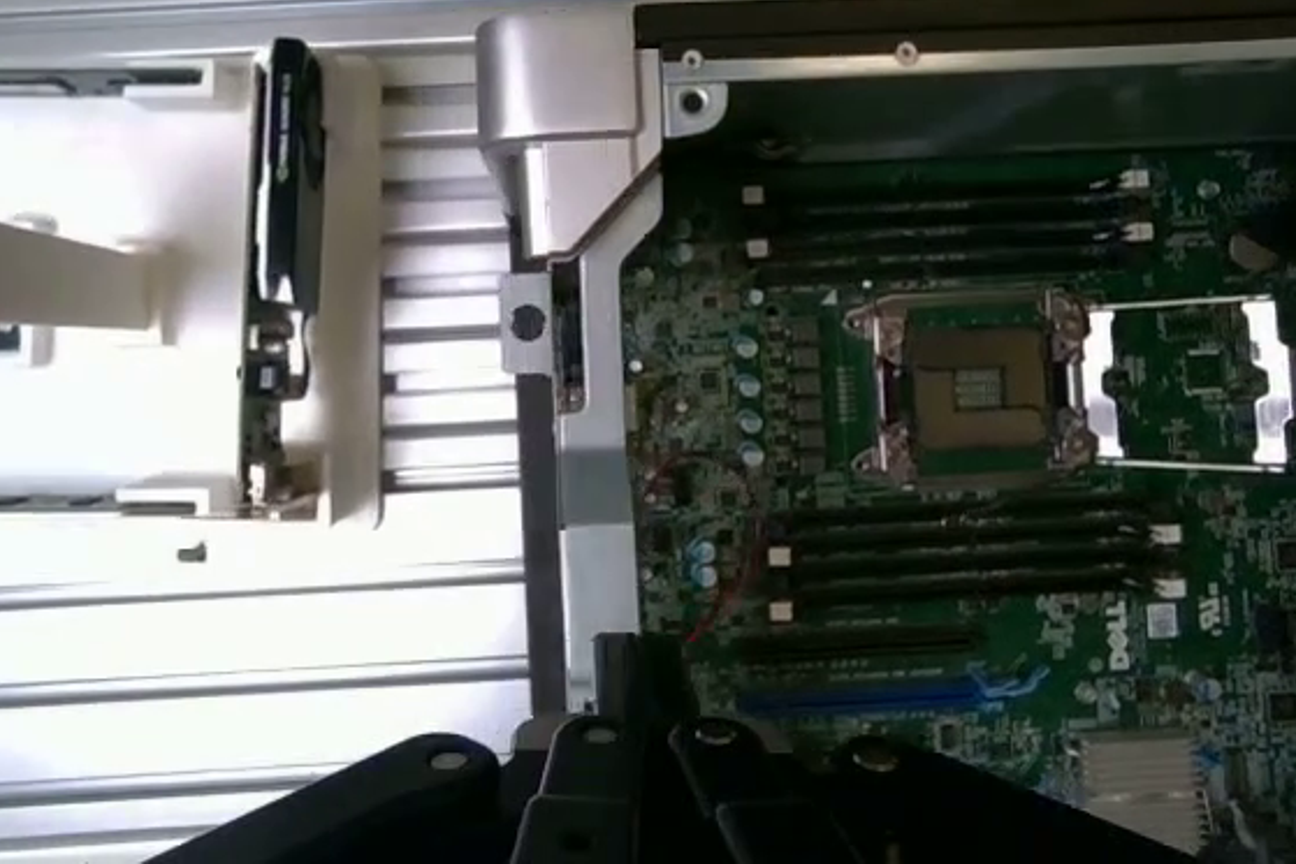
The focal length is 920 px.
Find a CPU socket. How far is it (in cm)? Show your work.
Pixel: (979, 390)
Edge pixels: (877, 393), (1081, 386)
Span in the image = √((1081 − 877)² + (393 − 386)²) = 204 px
Actual span ≈ 7.9 cm
Distance from the camera = focal length × actual span ÷ span in the image = 920 × 7.9 ÷ 204 = 35.6 cm
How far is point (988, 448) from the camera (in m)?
0.357
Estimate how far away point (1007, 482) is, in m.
0.357
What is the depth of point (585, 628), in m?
0.204
